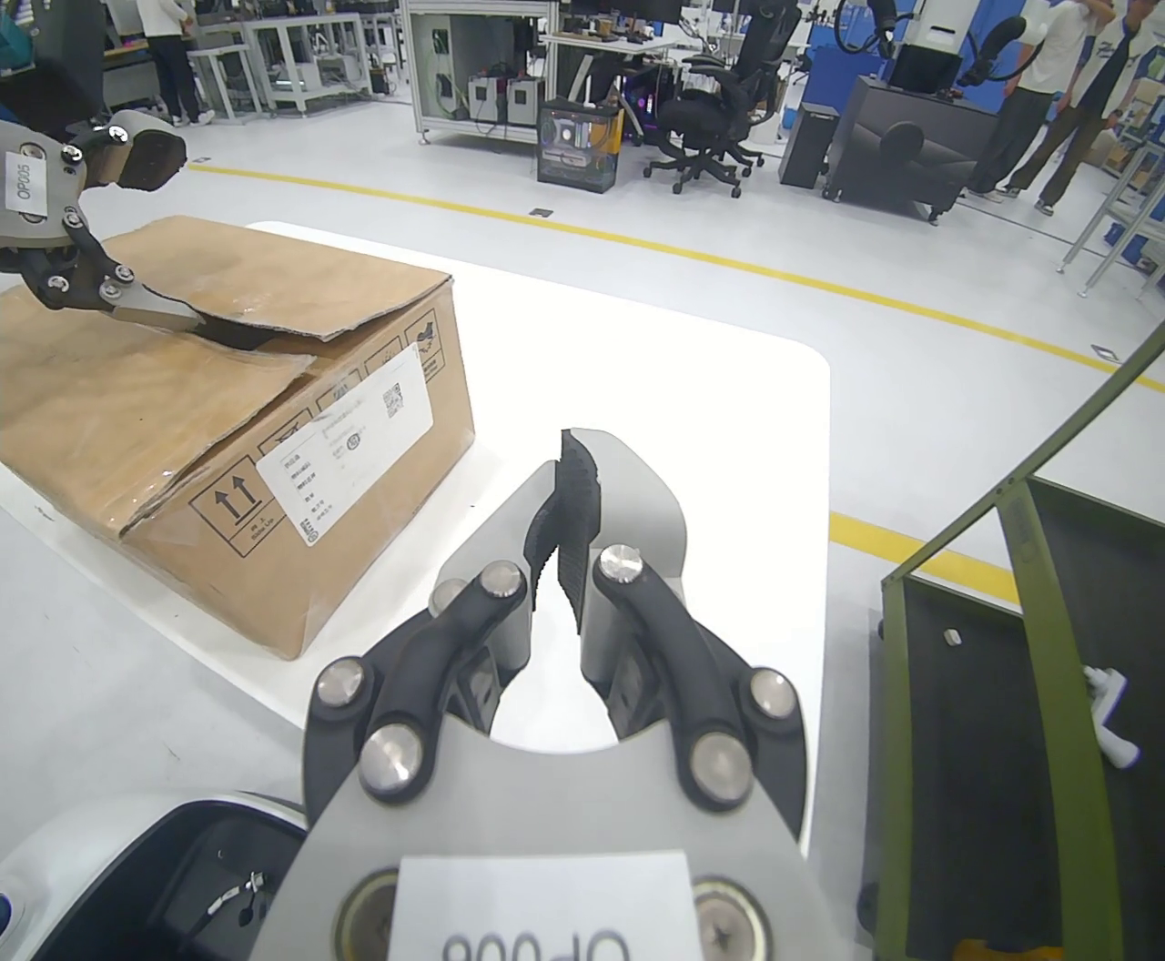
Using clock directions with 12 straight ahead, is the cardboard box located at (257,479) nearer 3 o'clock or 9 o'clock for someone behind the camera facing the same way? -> 9 o'clock
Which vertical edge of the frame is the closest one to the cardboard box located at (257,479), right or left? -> left
